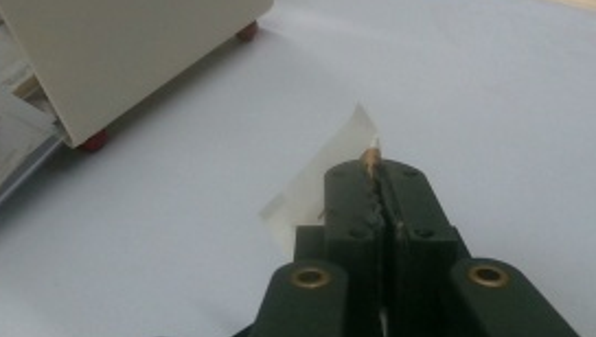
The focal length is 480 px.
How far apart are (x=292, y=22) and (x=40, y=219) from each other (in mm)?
196

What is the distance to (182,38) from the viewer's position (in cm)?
25.5

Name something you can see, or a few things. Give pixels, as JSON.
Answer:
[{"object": "small white packet", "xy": [316, 184]}]

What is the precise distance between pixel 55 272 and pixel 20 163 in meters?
0.05

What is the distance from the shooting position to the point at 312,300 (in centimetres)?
6.5

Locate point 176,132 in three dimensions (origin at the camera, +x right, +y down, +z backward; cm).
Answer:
(-6.4, -1.9, -25.6)

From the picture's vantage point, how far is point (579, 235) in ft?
0.64

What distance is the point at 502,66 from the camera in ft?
0.91

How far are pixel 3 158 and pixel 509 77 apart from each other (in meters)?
0.26

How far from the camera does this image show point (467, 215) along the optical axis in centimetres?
20.7

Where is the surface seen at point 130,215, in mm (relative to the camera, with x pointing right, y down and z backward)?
(-75, 21, -220)

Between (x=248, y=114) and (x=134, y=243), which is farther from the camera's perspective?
(x=248, y=114)

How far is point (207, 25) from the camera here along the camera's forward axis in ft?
0.87

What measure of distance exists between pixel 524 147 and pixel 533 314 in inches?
7.62

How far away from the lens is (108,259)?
0.670 feet

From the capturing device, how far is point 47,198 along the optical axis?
230 millimetres

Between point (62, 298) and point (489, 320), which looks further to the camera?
point (62, 298)

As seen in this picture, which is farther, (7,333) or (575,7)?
(575,7)
